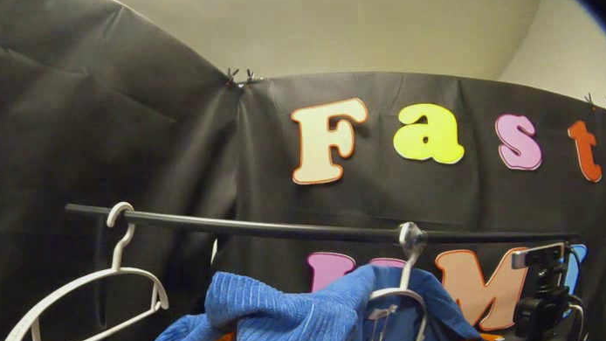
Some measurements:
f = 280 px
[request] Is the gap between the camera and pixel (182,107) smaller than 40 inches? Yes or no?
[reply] yes
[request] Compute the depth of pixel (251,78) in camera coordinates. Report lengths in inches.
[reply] 50.0 inches
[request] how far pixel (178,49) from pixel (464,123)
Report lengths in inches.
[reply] 38.6 inches
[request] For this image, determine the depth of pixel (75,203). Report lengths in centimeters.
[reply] 41.7 centimeters
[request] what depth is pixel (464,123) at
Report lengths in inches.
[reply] 31.5 inches
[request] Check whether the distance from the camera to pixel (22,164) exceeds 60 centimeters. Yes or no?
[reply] no
